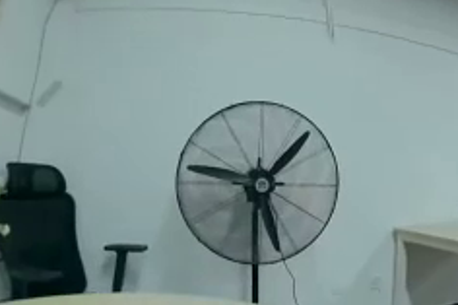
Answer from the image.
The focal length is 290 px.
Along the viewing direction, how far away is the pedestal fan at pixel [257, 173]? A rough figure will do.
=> Roughly 142 centimetres from the viewpoint.
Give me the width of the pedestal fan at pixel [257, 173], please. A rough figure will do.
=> It measures about 81 centimetres.
